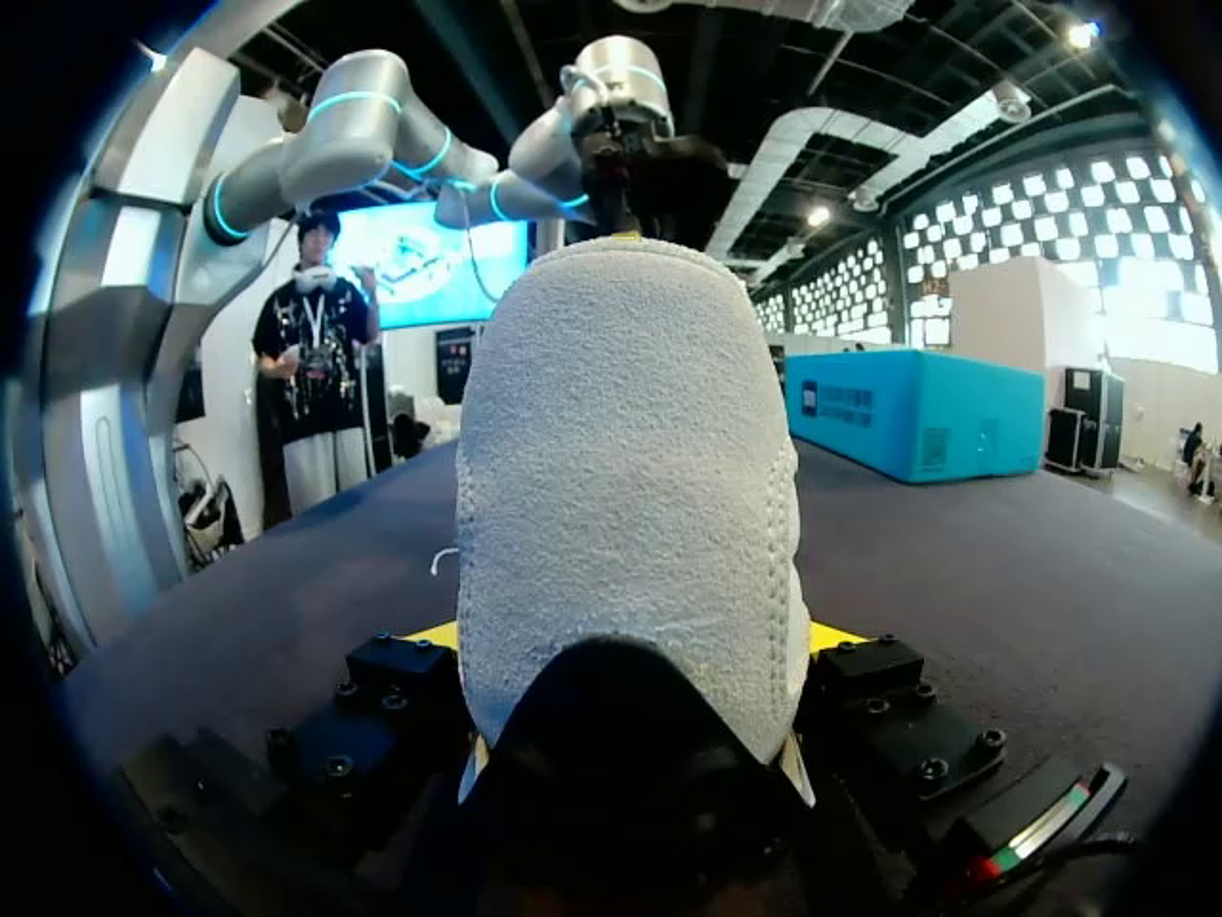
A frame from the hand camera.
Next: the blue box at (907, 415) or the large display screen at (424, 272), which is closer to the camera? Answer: blue box
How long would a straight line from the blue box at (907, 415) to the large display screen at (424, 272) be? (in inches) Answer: 76.4
